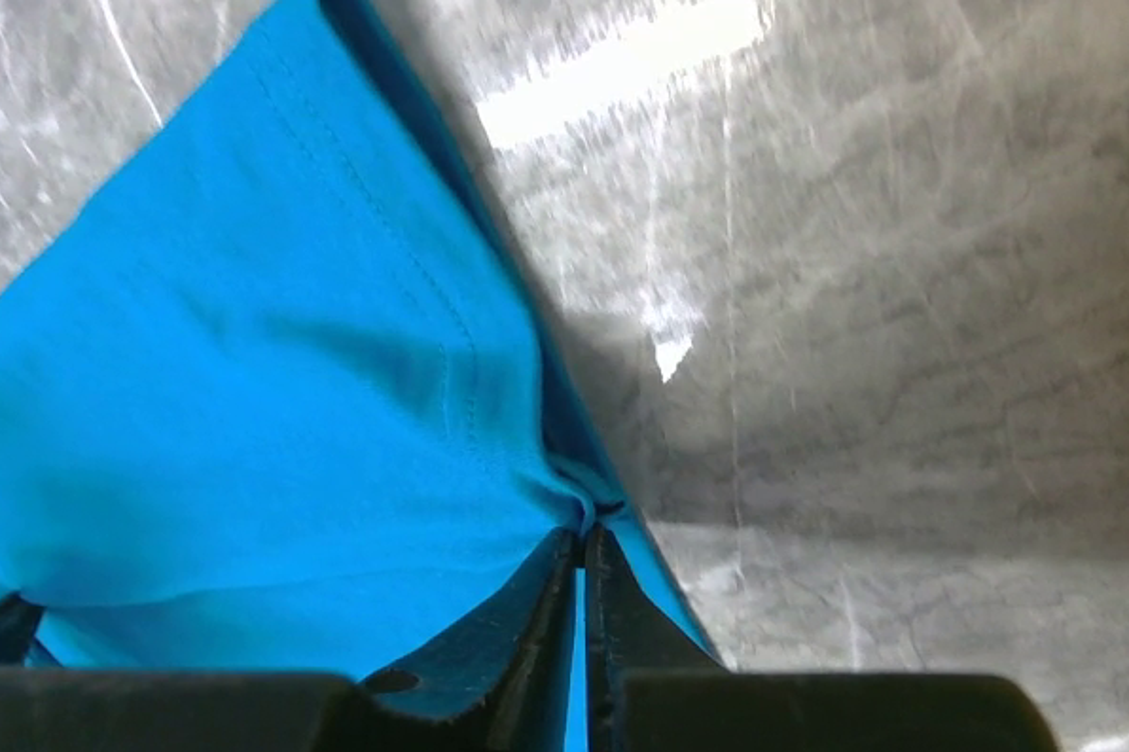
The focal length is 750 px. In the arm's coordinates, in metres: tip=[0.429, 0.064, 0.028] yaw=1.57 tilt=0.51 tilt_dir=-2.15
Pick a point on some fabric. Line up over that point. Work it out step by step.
Fabric: pixel (279, 389)
Spot straight below the gripper: (601, 516)
Error right in the image ~ -0.088 m
Error up in the image ~ 0.009 m
Image right, in the arm's axes = (cos(yaw), sin(yaw)) = (cos(1.57), sin(1.57)) = (0.001, 1.000)
Image up, in the arm's axes = (-sin(yaw), cos(yaw)) = (-1.000, 0.001)
Move = error right * image right + error up * image up = -0.088 * (0.001, 1.000) + 0.009 * (-1.000, 0.001) = (-0.009, -0.088) m
Target = tip + move = (0.429, 0.064) + (-0.009, -0.088) = (0.420, -0.024) m
Distance to move = sqrt((-0.009)**2 + (-0.088)**2) = 0.088 m
Already lined up (within 0.02 m)? 0.088 >= 0.02, so no
